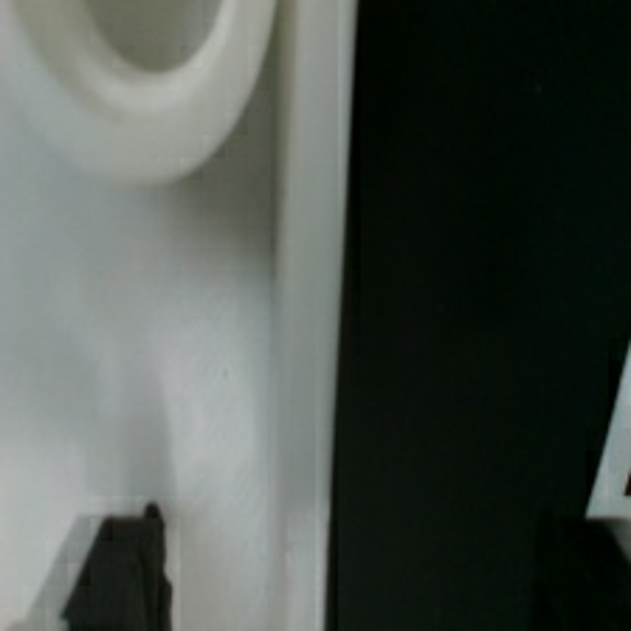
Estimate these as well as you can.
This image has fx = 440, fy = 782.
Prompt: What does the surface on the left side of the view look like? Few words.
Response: Smooth, pale grey-white surface

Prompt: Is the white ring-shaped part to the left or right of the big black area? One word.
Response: Left

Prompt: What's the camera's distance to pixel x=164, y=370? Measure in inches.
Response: 3.5in

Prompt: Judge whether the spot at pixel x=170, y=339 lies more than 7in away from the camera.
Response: Nope

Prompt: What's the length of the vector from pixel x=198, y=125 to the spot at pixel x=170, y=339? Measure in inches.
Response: 1.4in

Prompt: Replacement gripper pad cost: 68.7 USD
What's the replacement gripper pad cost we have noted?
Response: 68.7 USD

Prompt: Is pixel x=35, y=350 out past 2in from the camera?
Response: Yep

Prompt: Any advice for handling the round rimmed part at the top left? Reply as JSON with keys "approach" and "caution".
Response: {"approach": "move in slowly and touch the curved rim gently", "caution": "it's cut off by the frame, so get a fuller view first"}

